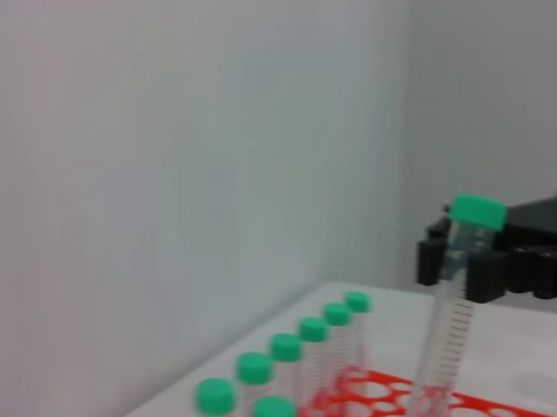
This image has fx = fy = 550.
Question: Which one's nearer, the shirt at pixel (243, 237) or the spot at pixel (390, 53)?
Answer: I can't see the shirt here.

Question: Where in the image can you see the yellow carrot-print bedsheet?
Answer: I don't see any yellow carrot-print bedsheet in this image.

Question: Work out how far the rack at pixel (384, 393) is from the camera's viewpoint. Roughly is fine.
Answer: 41 cm

